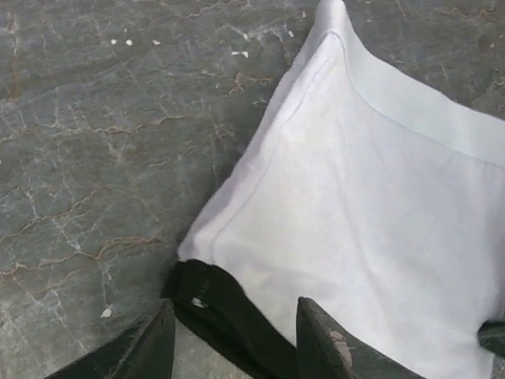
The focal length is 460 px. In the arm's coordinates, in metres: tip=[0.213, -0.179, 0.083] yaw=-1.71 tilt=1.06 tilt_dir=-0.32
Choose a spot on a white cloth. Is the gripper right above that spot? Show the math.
White cloth: at (361, 217)
Spot straight below the gripper: (193, 314)
Offset right in the picture ~ 0.089 m
Offset up in the picture ~ 0.051 m
Picture right, in the arm's axes = (cos(yaw), sin(yaw)) = (cos(-1.71), sin(-1.71)) = (-0.139, -0.990)
Picture up, in the arm's axes = (-sin(yaw), cos(yaw)) = (0.990, -0.139)
Move = offset right * picture right + offset up * picture up = 0.089 * (-0.139, -0.990) + 0.051 * (0.990, -0.139) = (0.038, -0.095) m
New position = tip + move = (0.213, -0.179) + (0.038, -0.095) = (0.251, -0.274) m
Distance to move = sqrt(0.038**2 + (-0.095)**2) = 0.102 m
Lined up (within 0.02 m)? 0.102 >= 0.02, so no
